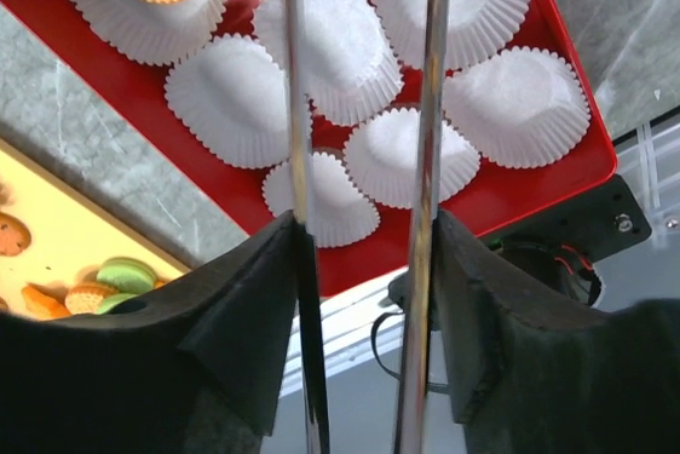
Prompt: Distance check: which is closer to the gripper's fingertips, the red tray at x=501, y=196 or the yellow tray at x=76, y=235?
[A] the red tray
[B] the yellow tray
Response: A

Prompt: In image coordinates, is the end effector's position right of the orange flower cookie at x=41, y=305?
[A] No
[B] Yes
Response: B

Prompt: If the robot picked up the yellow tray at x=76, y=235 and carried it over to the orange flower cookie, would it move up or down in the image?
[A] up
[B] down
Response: B

